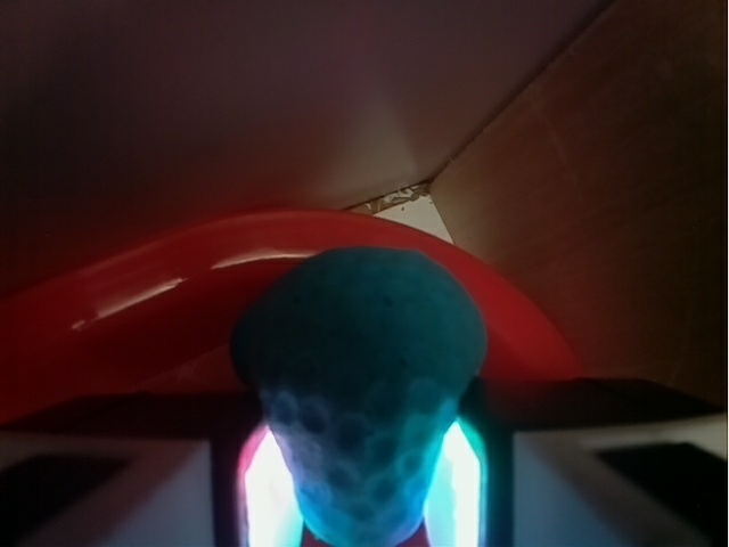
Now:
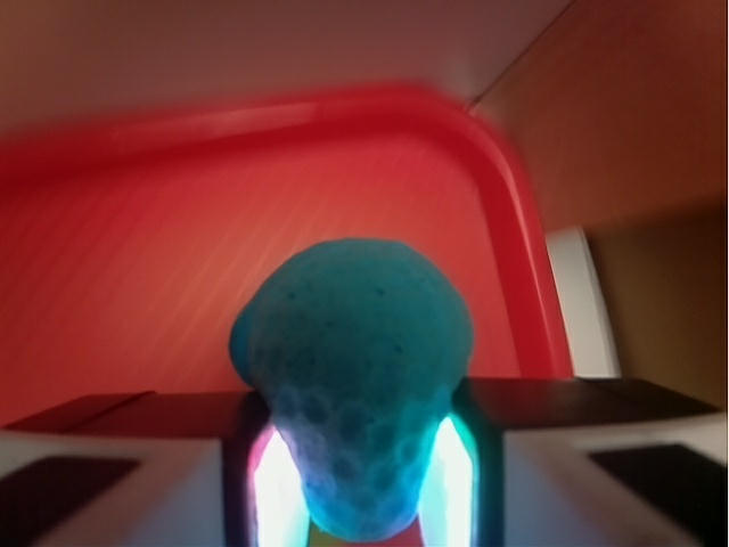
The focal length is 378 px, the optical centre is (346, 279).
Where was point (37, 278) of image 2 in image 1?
out of view
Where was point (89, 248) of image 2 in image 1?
out of view
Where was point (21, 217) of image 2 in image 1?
out of view
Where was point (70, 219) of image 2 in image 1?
out of view
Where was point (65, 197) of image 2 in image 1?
out of view
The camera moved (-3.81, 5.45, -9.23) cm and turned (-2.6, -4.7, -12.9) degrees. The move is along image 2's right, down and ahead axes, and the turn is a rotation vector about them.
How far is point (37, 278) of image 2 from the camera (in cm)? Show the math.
Match in image 1: out of view, so can't triangulate
Estimated depth ≈ 12.7 cm
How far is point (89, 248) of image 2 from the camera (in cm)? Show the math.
Match in image 1: out of view, so can't triangulate
Estimated depth ≈ 13.1 cm
